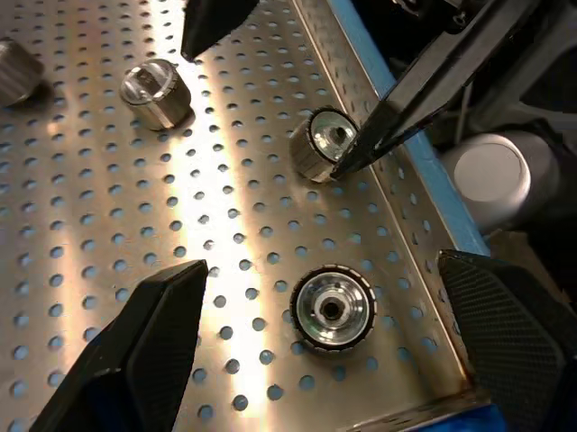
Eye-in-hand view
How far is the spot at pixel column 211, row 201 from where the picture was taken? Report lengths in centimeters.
It's 21.5 centimeters away.

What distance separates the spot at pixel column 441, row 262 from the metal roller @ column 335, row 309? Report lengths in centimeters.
I'd say 8.2 centimeters.

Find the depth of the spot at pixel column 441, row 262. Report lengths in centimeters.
Looks like 10.6 centimeters.

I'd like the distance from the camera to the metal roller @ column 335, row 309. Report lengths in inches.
The camera is 7.0 inches from the metal roller @ column 335, row 309.

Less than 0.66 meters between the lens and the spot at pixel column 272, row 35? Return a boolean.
True

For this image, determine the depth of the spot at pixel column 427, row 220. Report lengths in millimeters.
Depth: 192 millimeters.

